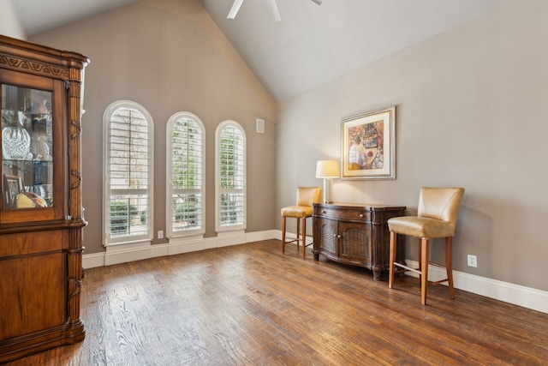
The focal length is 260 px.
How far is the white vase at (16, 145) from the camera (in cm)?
168.2
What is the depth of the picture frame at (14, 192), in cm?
165.5
